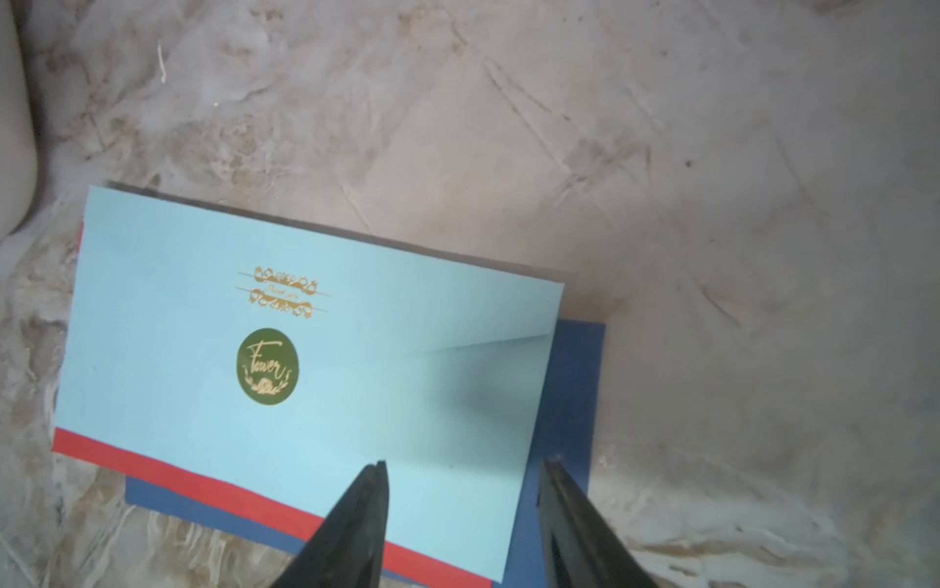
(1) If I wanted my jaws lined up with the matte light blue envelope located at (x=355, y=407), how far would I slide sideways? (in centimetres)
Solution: left: 4.5 centimetres
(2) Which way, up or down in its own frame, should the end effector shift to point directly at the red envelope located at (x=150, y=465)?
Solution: down
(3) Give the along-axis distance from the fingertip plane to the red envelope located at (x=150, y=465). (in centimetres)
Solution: roughly 4.0 centimetres
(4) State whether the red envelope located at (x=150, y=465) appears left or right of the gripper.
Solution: left
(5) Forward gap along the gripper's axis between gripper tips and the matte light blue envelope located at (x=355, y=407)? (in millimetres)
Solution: roughly 38 millimetres
